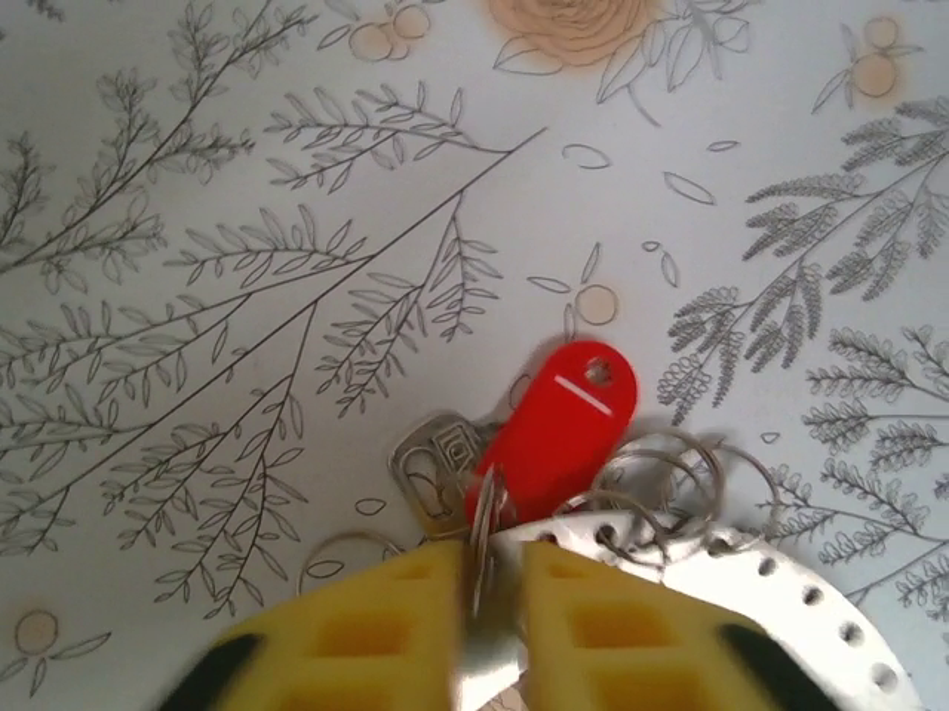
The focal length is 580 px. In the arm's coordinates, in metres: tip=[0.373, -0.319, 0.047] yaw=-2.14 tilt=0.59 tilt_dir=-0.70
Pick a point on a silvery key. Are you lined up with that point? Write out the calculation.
Silvery key: at (433, 467)
Where the gripper would land: (481, 544)
Offset right in the image ~ -0.010 m
Offset up in the image ~ 0.015 m
Image right, in the arm's axes = (cos(yaw), sin(yaw)) = (cos(-2.14), sin(-2.14)) = (-0.539, -0.842)
Image up, in the arm's axes = (-sin(yaw), cos(yaw)) = (0.842, -0.539)
Move = offset right * image right + offset up * image up = -0.010 * (-0.539, -0.842) + 0.015 * (0.842, -0.539) = (0.018, 0.000) m
New position = tip + move = (0.373, -0.319) + (0.018, 0.000) = (0.391, -0.319) m
Length of the move = sqrt(0.018**2 + 0.000**2) = 0.018 m
Lined up (within 0.02 m)? 0.018 < 0.02, so yes
